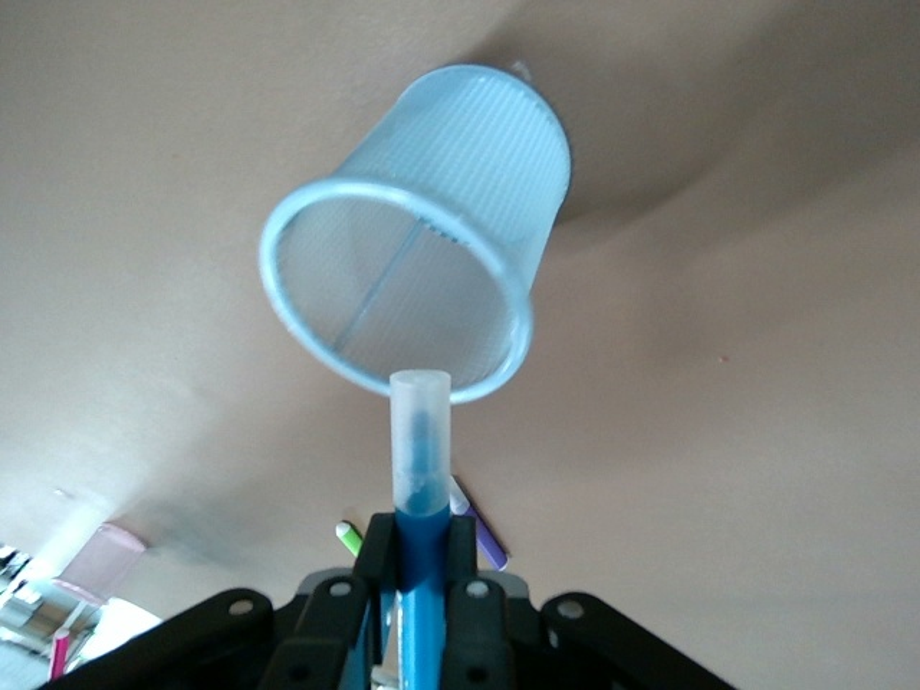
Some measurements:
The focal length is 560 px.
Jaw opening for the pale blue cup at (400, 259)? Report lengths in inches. Around 3.1 inches.
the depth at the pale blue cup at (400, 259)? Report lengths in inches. Around 9.5 inches.
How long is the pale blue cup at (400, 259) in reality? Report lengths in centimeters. Around 12.5 centimeters.
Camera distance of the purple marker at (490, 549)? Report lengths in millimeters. Around 484 millimeters.
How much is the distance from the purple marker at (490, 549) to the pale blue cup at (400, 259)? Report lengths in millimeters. Around 328 millimeters.
